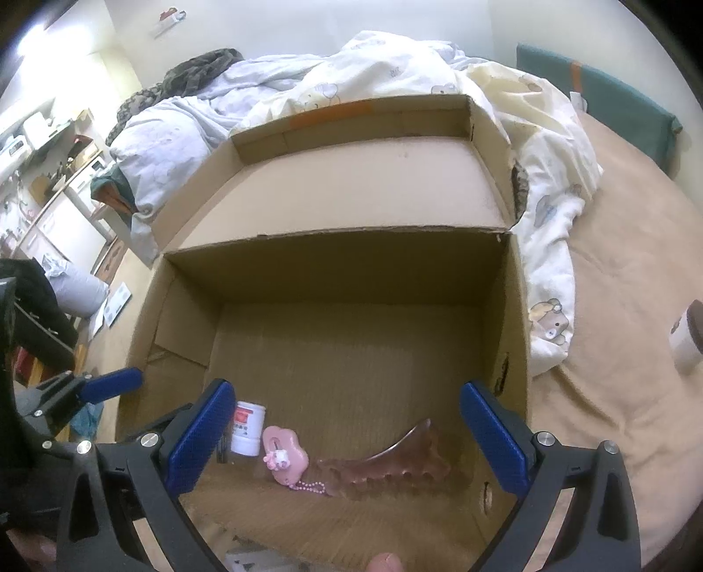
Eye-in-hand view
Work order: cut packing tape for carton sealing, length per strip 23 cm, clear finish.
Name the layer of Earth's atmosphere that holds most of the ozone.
The stratosphere

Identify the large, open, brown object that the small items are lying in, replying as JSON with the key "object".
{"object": "cardboard box"}

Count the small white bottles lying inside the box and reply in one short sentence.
There is one small white bottle inside the box.

Can you tell me which is farther away, the spot at (x=390, y=461) or the box floor at (x=351, y=352)?
The box floor

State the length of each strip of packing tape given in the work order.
23 cm per strip

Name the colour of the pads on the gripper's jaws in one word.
Blue

